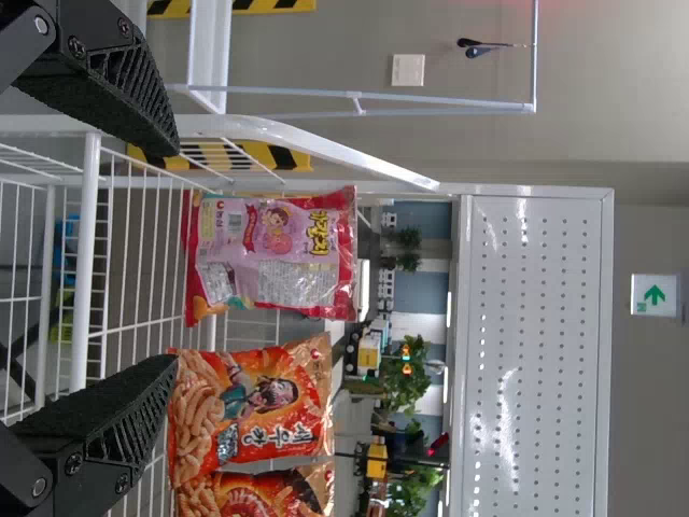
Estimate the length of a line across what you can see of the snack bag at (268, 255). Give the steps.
Physical size ≈ 20.7 cm
Endpoints: (188, 259), (355, 252)
Size in pixels = √((355 − 188)² + (259 − 252)²) = 167 px
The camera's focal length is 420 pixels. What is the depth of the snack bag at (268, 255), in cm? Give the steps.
Depth = focal length × physical size / size in pixels = 420 × 20.7 / 167 = 52.1 cm
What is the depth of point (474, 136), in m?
1.544
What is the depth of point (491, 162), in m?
1.542
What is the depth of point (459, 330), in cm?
55.3
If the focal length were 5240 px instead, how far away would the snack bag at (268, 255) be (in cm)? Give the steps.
Depth = focal length × physical size / size in pixels = 5240 × 20.7 / 167 = 649.5 cm
